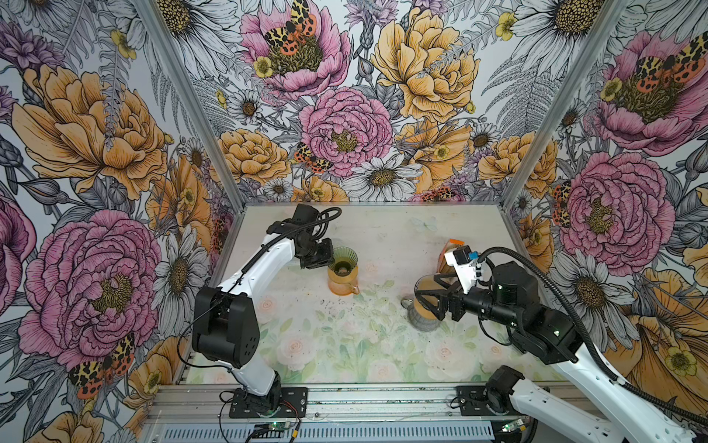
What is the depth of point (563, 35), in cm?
80.4
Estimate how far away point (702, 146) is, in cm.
56.2
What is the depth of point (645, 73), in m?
0.674
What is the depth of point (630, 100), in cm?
70.9
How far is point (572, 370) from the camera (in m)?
0.447
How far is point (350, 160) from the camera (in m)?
1.121
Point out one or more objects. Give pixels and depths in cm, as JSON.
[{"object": "orange glass carafe", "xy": [342, 289], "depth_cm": 96.0}, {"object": "green circuit board", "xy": [507, 427], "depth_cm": 72.2}, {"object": "aluminium rail frame", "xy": [423, 413], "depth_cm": 74.1}]
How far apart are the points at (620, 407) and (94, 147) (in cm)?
106.8
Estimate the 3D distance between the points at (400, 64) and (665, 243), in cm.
81.4
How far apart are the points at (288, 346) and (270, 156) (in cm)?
70.4
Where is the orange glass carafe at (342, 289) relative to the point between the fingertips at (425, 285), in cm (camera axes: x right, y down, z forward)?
-22.0, 7.3, 29.4
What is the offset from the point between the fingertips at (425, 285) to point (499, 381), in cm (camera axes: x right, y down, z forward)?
17.7, 22.9, 0.1
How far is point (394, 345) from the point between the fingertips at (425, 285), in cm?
29.5
